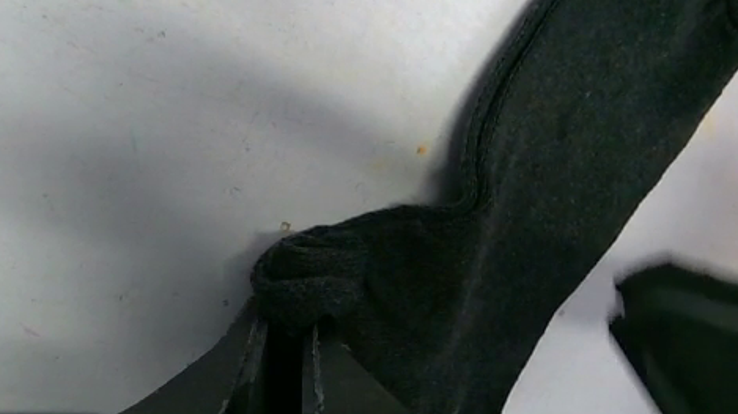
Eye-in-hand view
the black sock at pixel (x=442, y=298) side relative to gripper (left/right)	right
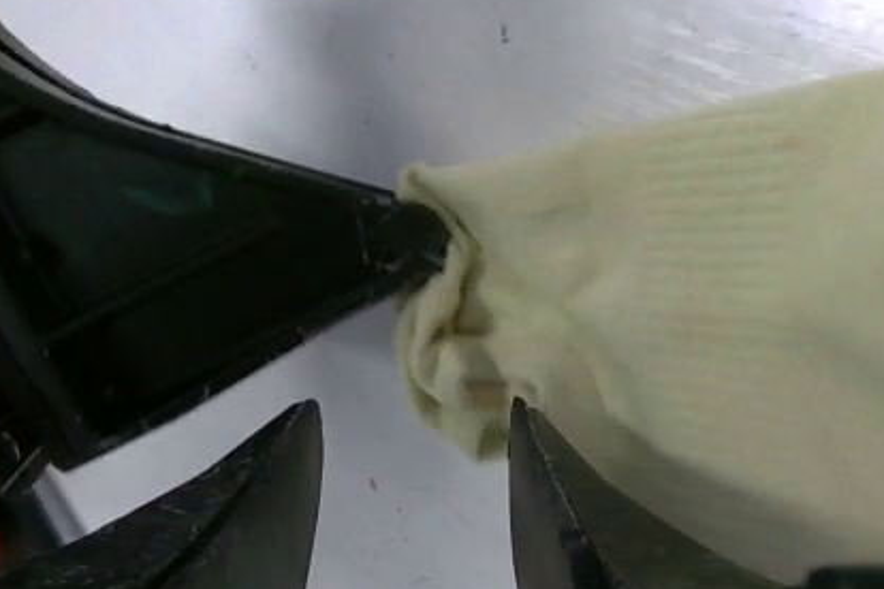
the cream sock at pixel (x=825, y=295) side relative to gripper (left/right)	right
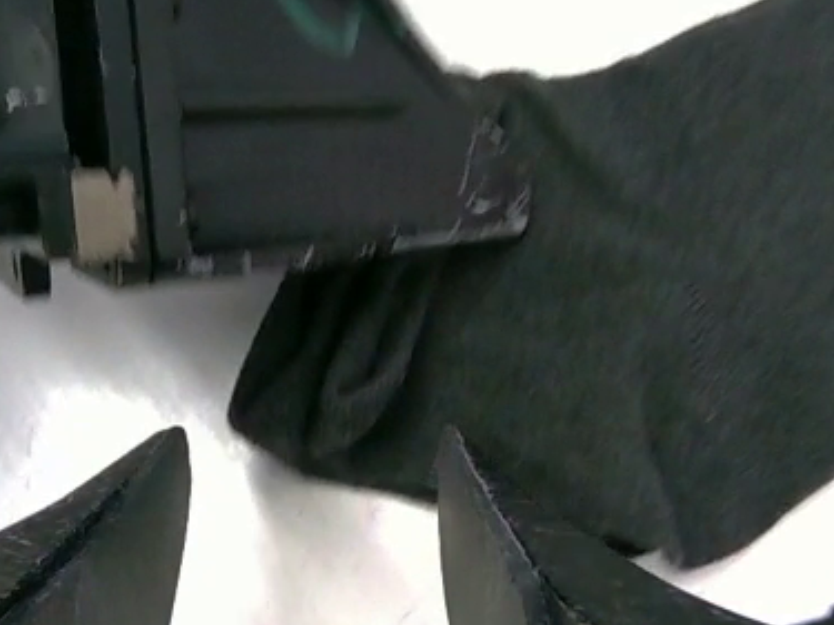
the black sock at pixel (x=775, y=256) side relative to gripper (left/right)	right
